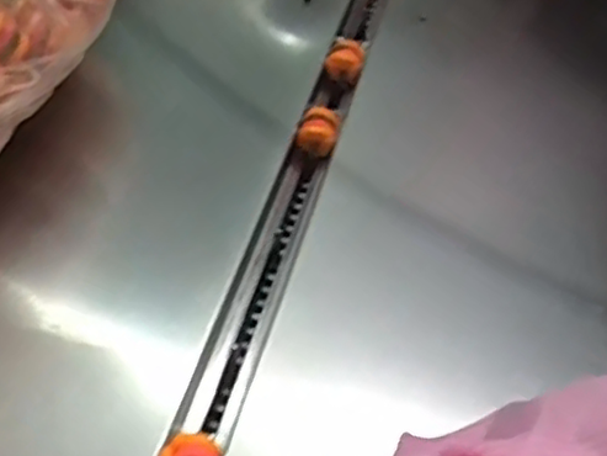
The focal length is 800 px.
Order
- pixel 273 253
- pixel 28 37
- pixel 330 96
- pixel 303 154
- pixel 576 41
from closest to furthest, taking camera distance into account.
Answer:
pixel 28 37
pixel 273 253
pixel 303 154
pixel 330 96
pixel 576 41

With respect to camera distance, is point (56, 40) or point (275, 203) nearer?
point (56, 40)

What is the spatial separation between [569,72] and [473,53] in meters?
0.141

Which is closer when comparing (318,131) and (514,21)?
(318,131)

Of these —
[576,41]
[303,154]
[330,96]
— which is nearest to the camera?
[303,154]

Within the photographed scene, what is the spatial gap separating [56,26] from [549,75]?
0.642 metres

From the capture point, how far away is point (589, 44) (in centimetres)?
86.7

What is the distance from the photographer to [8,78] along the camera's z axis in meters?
0.484

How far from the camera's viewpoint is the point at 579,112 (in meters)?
0.964

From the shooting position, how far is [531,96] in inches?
40.75

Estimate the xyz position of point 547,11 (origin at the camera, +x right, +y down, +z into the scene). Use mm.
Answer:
(285, -253, 953)

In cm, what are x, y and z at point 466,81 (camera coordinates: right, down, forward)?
(21.6, -19.4, 107.7)

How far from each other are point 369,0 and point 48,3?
1.291ft

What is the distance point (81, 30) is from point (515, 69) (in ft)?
2.018

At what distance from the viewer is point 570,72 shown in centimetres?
92.1

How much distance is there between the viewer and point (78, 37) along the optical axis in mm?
545

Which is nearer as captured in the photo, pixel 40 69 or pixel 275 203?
pixel 40 69

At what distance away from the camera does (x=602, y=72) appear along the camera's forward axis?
865 millimetres

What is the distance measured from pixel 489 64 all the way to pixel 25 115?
65.8cm

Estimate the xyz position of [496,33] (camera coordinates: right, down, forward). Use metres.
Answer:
(0.230, -0.231, 0.968)

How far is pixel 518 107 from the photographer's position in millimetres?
1071

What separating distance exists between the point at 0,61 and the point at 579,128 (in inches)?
28.80

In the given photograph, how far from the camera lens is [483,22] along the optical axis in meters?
0.968
